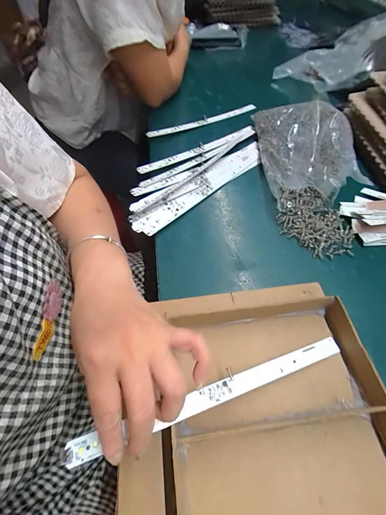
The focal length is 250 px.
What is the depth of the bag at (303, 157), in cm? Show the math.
Opposite edges: (299, 103), (332, 202)
Actual size ≈ 18.8 cm
Apparent size = √((332 - 299)² + (202 - 103)²) = 104 px
Depth = focal length × actual size / apparent size = 250 × 18.8 / 104 = 45.2 cm
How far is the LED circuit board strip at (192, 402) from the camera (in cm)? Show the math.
Opposite edges: (61, 459), (336, 342)
Actual size ≈ 29.0 cm
Apparent size = √((336 - 61)² + (459 - 342)²) = 299 px
Depth = focal length × actual size / apparent size = 250 × 29.0 / 299 = 24.2 cm
